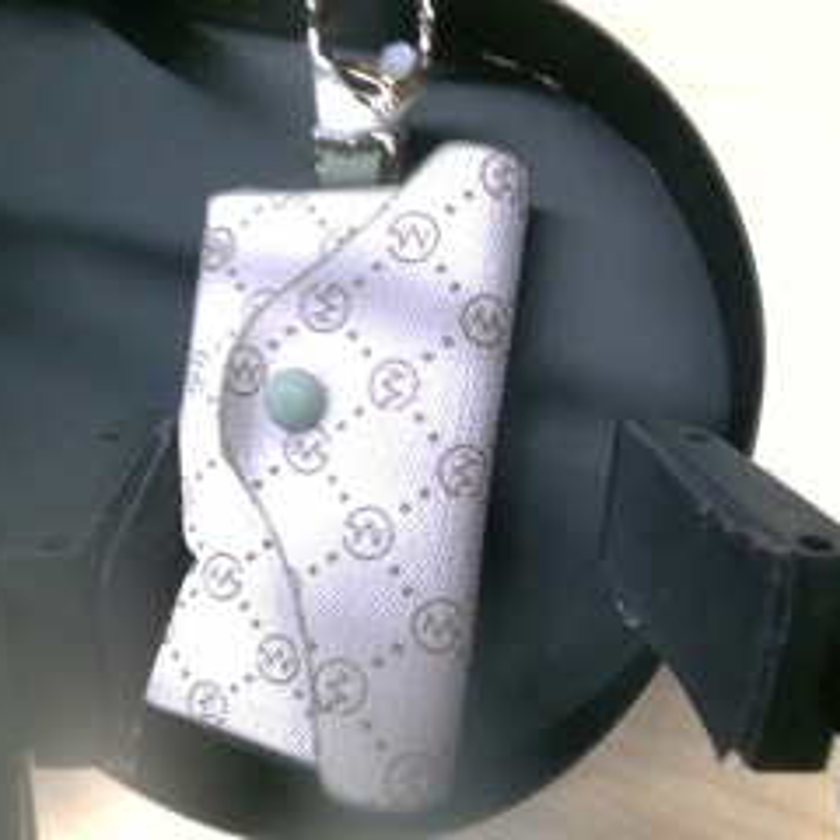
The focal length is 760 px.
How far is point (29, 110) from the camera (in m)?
0.19
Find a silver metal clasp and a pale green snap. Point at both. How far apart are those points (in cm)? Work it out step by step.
Silver metal clasp: pixel (369, 82), depth ≈ 13.7 cm
Pale green snap: pixel (292, 400), depth ≈ 13.1 cm
Offset across the image ≈ 5.9 cm
Depth offset = 13.7 - 13.1 = 0.6 cm
Straight-line distance = √(offset across the image² + depth offset²) = √(5.9² + 0.6²) = 5.9 cm
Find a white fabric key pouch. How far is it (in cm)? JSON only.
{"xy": [348, 474], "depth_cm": 13.0}
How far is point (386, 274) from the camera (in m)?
0.13
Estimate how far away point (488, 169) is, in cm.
12.5
